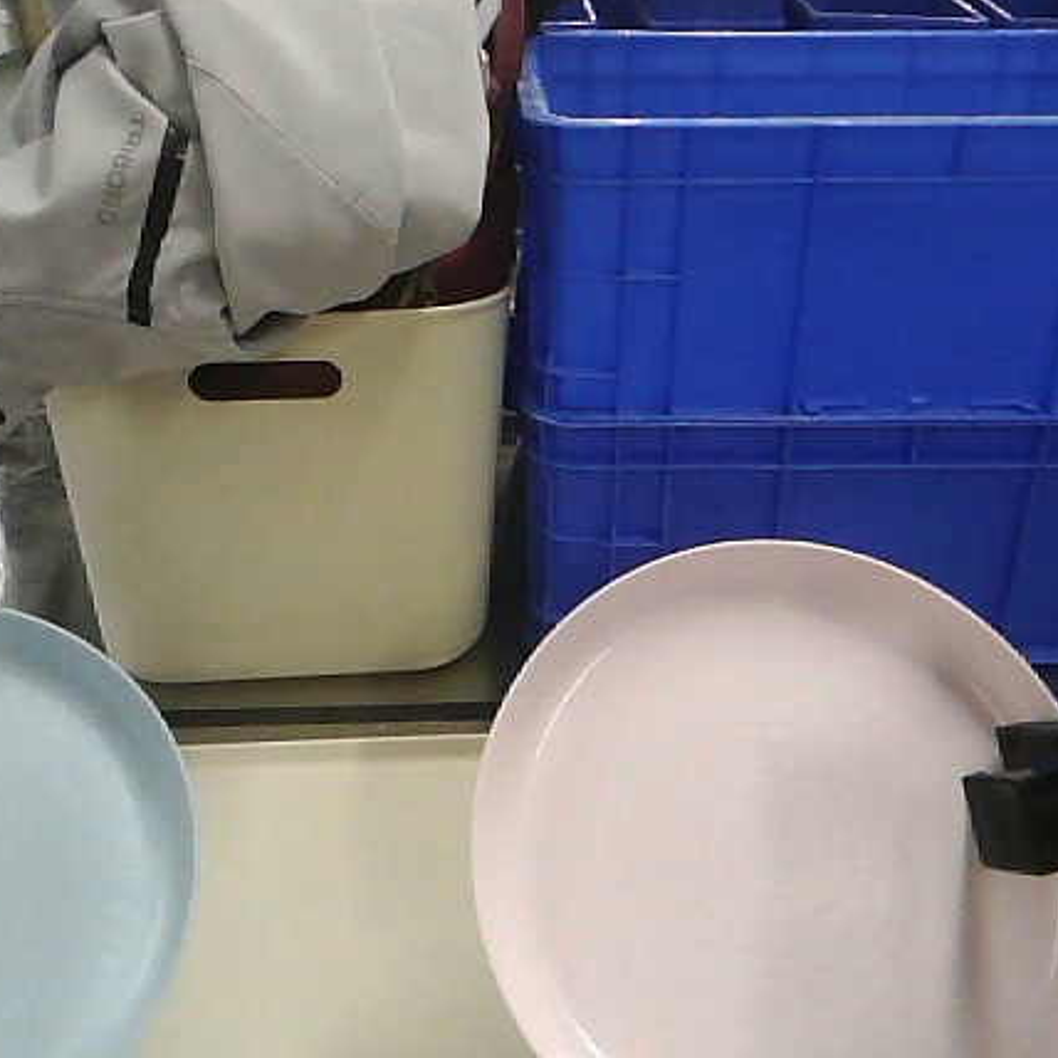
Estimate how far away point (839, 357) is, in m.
0.643
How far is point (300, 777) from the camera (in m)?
0.640
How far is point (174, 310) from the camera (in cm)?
50.6
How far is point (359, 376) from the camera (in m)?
0.627
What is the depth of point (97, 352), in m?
0.543
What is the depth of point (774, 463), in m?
0.669
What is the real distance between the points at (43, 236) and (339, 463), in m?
0.203
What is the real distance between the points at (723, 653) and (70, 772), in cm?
23.1
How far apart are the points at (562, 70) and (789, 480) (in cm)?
37.3
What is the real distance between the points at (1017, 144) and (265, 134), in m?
0.368
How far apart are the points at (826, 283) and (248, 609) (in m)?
0.360
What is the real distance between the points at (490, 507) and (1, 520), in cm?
42.5
